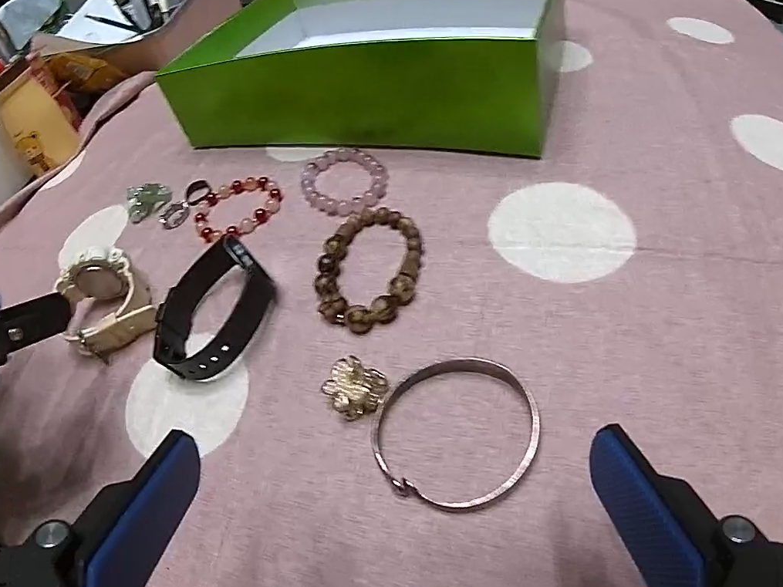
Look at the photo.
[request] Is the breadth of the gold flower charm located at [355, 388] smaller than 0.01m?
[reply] no
